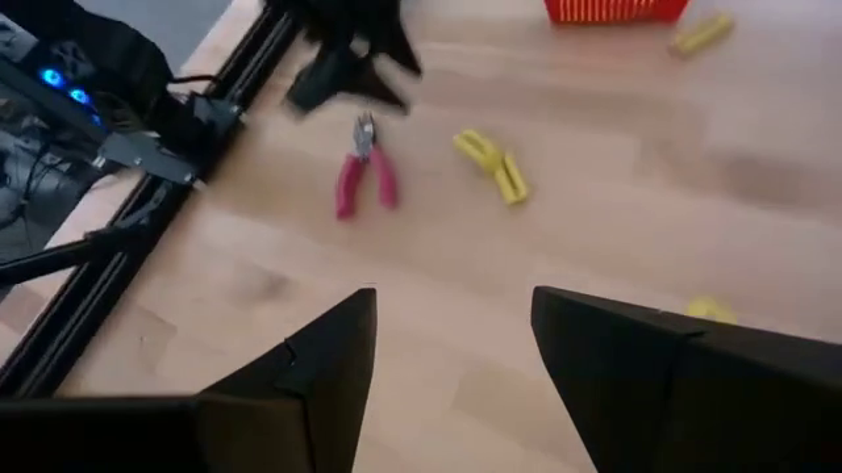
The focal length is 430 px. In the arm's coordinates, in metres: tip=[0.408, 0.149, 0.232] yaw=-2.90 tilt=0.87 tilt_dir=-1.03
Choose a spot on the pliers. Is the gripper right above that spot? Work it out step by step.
Pliers: at (366, 155)
Where the gripper would land: (544, 399)
Offset right in the picture ~ -0.156 m
Offset up in the picture ~ 0.253 m
Picture right, in the arm's axes = (cos(yaw), sin(yaw)) = (cos(-2.90), sin(-2.90)) = (-0.971, -0.239)
Picture up, in the arm's axes = (-sin(yaw), cos(yaw)) = (0.239, -0.971)
Move = offset right * picture right + offset up * picture up = -0.156 * (-0.971, -0.239) + 0.253 * (0.239, -0.971) = (0.212, -0.208) m
Goal = tip + move = (0.408, 0.149) + (0.212, -0.208) = (0.620, -0.059) m
Distance to move = sqrt(0.212**2 + (-0.208)**2) = 0.297 m
Lined up (within 0.02 m)? 0.297 >= 0.02, so no
